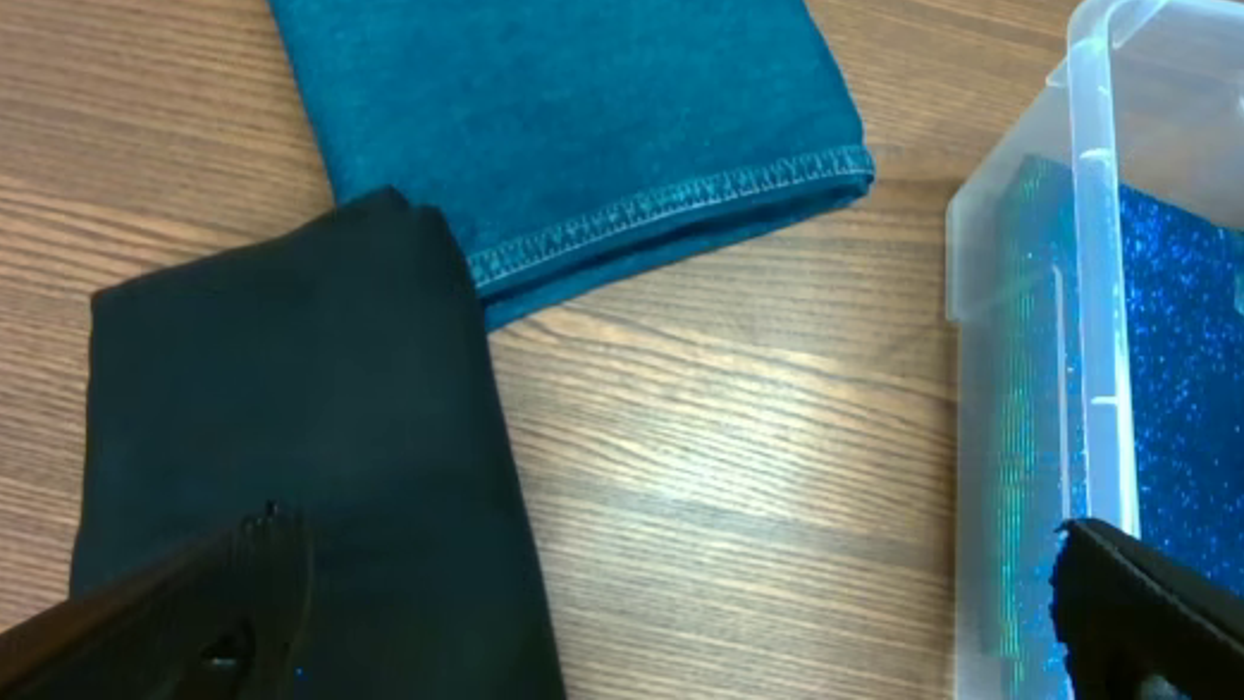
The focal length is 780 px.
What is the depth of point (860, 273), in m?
0.37
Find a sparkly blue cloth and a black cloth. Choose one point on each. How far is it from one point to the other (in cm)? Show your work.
Sparkly blue cloth: at (1218, 283), depth ≈ 32.3 cm
Black cloth: at (290, 388), depth ≈ 26.1 cm
Gap across the image ≈ 36.0 cm
Depth gap = 32.3 - 26.1 = 6.2 cm
Straight-line distance = √(gap across the image² + depth gap²) = √(36.0² + 6.2²) = 36.5 cm
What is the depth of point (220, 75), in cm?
35.5
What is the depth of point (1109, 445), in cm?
21.3
